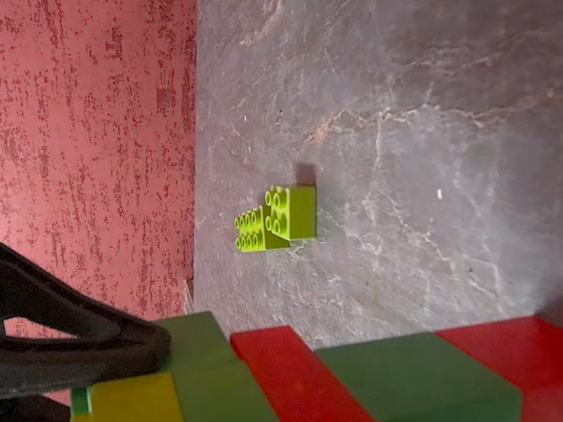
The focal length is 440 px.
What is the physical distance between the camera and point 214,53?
0.516m

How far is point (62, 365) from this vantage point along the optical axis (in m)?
0.101

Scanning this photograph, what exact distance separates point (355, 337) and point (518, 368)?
0.140 metres

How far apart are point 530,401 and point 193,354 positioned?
82 mm

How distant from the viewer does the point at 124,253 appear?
0.746 m

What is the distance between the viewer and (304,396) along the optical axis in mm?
101

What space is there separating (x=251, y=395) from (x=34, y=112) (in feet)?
2.169

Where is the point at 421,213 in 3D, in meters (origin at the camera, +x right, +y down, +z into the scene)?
(0.058, 0.001, 0.198)

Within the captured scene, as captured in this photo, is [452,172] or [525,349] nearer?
[525,349]

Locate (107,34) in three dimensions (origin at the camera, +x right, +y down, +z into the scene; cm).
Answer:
(-25.6, -24.1, 63.2)

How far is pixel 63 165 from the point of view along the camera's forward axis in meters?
0.663

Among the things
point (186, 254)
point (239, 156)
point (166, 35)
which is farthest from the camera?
point (186, 254)

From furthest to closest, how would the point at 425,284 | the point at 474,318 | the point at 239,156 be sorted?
the point at 239,156 > the point at 425,284 > the point at 474,318

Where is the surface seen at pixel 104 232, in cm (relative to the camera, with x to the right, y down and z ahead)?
(-30.1, 3.4, 72.1)

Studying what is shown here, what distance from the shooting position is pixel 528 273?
0.501ft

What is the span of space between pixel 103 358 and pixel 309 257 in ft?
0.683

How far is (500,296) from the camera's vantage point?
6.40 inches

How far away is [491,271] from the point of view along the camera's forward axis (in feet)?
0.544

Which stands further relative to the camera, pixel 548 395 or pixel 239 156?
pixel 239 156

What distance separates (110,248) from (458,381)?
0.707m

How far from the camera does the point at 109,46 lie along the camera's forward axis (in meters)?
0.638

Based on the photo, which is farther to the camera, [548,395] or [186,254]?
[186,254]

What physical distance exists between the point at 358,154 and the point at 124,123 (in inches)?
20.98
